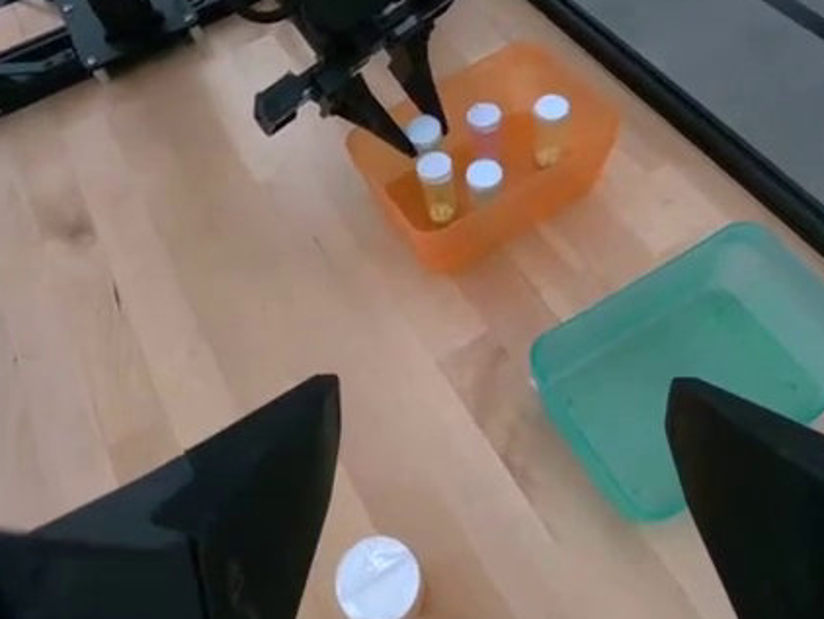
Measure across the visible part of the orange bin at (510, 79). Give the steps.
Physical size ≈ 14.2 cm
Opposite edges: (449, 77), (536, 221)
Size in pixels = √((536 − 449)² + (221 − 77)²) = 168 px
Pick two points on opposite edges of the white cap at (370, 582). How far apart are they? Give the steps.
Physical size ≈ 4.5 cm
Opposite edges: (336, 582), (420, 582)
Size in pixels = 420 − 336 = 84 px
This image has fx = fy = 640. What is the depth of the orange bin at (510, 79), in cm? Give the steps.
Distance from the camera = focal length × physical size ÷ size in pixels = 640 × 14.2 ÷ 168 = 54.1 cm
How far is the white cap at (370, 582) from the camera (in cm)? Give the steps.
Distance from the camera = focal length × physical size ÷ size in pixels = 640 × 4.5 ÷ 84 = 34.3 cm
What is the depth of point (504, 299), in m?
0.494
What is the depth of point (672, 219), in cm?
51.5
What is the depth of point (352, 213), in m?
0.553
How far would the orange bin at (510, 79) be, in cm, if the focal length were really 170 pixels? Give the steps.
Distance from the camera = focal length × physical size ÷ size in pixels = 170 × 14.2 ÷ 168 = 14.4 cm
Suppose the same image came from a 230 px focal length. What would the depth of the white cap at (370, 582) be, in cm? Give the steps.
Distance from the camera = focal length × physical size ÷ size in pixels = 230 × 4.5 ÷ 84 = 12.3 cm
